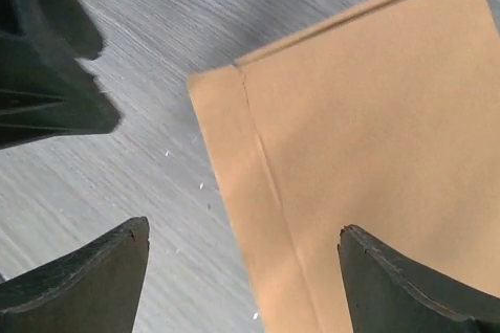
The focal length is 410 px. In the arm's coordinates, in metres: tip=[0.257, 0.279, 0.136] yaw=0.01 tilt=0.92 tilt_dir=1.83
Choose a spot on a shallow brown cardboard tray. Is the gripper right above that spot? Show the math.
Shallow brown cardboard tray: at (379, 119)
Where the gripper would land: (292, 215)
Error right in the picture: about 0.047 m
Error up in the picture: about 0.052 m
Picture right, in the arm's axes = (cos(yaw), sin(yaw)) = (cos(0.01), sin(0.01)) = (1.000, 0.010)
Picture up, in the arm's axes = (-sin(yaw), cos(yaw)) = (-0.010, 1.000)
Move = error right * picture right + error up * picture up = 0.047 * (1.000, 0.010) + 0.052 * (-0.010, 1.000) = (0.046, 0.052) m
Goal = tip + move = (0.257, 0.279) + (0.046, 0.052) = (0.303, 0.331) m
Length of the move = sqrt(0.046^2 + 0.052^2) = 0.069 m
Lined up (within 0.02 m)? 0.069 >= 0.02, so no
